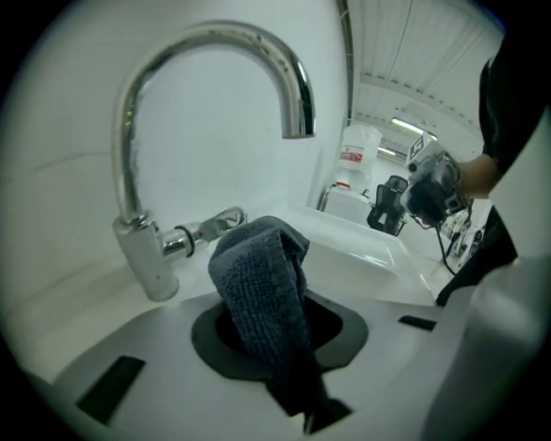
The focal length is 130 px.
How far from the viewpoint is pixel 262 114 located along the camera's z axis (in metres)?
0.274

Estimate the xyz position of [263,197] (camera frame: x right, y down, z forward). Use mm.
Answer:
(-44, -67, 410)

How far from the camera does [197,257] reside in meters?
0.206

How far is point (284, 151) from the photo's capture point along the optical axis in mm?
445

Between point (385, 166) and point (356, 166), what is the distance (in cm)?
489.2

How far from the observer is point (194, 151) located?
0.173m

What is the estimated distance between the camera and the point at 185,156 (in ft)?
0.540

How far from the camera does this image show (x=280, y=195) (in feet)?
1.705

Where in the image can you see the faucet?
[126,156]

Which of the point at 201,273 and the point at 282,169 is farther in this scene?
the point at 282,169

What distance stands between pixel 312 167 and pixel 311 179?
110 mm

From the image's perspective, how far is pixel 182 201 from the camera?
18.6cm

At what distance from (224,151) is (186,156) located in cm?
7.9

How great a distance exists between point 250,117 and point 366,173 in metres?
0.828

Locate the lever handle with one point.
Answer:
(216,223)

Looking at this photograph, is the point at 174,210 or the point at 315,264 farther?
the point at 315,264

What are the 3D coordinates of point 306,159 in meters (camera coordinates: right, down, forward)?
(0.168, -0.337, 0.696)

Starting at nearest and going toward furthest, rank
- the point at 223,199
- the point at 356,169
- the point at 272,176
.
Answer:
the point at 223,199 → the point at 272,176 → the point at 356,169

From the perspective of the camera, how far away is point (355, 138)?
0.710 meters
